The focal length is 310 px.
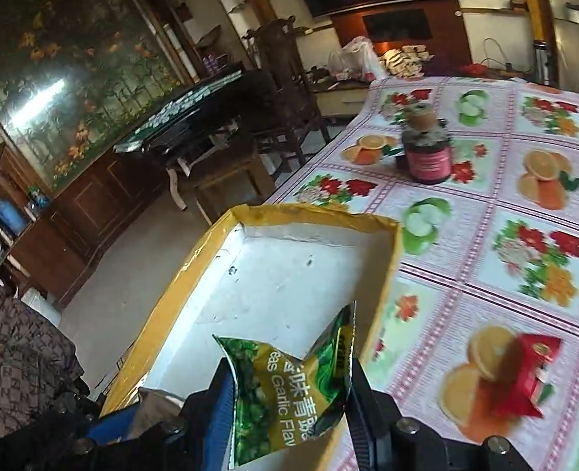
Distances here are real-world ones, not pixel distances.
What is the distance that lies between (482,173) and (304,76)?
4.889ft

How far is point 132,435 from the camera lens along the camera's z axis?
0.513 ft

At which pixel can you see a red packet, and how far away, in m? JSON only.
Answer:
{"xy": [527, 369], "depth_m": 0.143}

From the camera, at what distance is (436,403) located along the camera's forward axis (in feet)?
0.555

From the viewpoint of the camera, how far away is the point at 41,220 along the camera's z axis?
2.011 m

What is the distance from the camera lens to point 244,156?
1447 millimetres

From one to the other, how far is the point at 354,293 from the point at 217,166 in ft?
4.366

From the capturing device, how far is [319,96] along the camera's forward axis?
7.621ft

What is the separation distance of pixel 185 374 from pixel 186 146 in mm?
1493

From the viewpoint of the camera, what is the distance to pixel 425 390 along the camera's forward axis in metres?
0.179

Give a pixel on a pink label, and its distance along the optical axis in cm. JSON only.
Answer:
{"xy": [425, 156], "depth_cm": 31.3}

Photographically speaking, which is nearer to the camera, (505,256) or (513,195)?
(505,256)

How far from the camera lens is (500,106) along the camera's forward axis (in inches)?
13.71

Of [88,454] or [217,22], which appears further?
[217,22]

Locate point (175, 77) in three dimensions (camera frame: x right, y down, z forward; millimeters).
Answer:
(-1167, -1702, 2836)

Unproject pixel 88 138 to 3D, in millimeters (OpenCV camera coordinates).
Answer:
(-1814, -963, 2352)

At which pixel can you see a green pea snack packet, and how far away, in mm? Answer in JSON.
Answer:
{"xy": [288, 399], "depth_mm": 94}

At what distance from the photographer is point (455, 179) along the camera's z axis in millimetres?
328

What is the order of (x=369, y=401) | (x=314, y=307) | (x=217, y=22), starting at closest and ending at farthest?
(x=369, y=401) → (x=314, y=307) → (x=217, y=22)

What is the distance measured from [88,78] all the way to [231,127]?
70.94 inches
